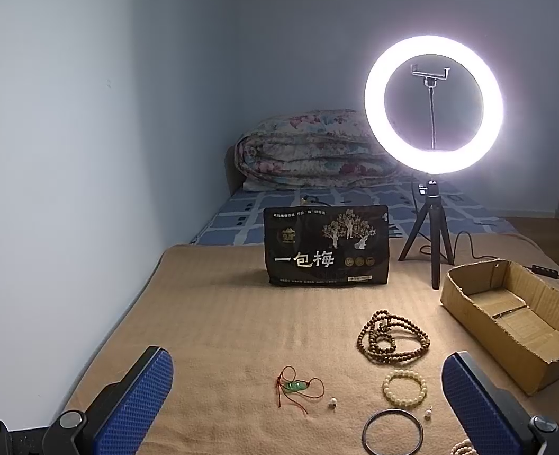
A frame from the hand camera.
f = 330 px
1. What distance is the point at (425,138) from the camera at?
About 21.9 inches.
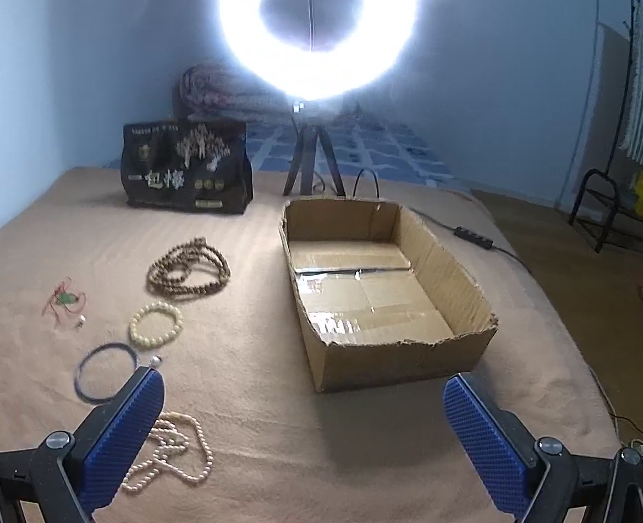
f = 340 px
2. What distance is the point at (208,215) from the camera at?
About 20.9 inches.
